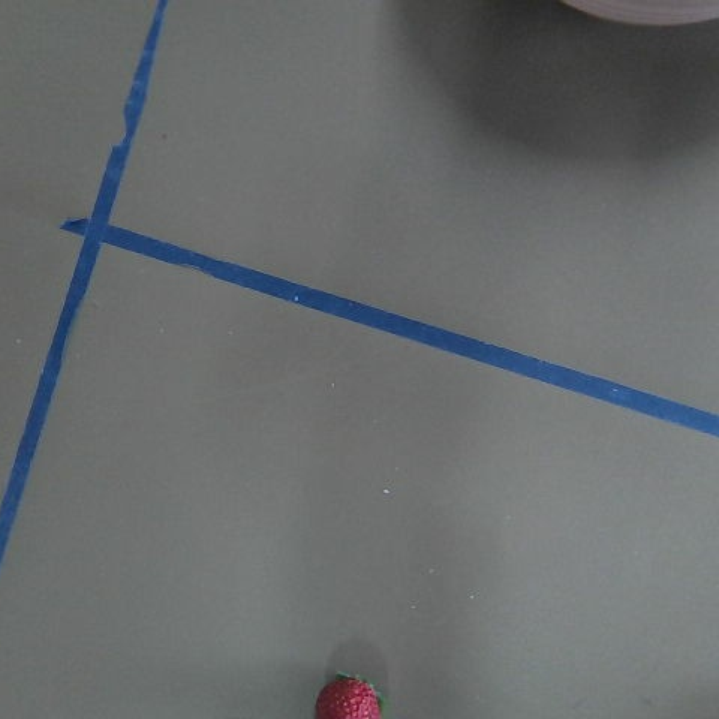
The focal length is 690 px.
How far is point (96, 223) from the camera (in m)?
0.360
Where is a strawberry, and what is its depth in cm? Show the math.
Pixel: (349, 697)
Edges: (319, 696), (379, 696)
Span in the image = 379 − 319 = 60 px
Physical span ≈ 2.9 cm
Depth = focal length × physical span ÷ span in the image = 690 × 2.9 ÷ 60 = 33.4 cm
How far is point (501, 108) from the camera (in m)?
0.340
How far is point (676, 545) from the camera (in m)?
0.332
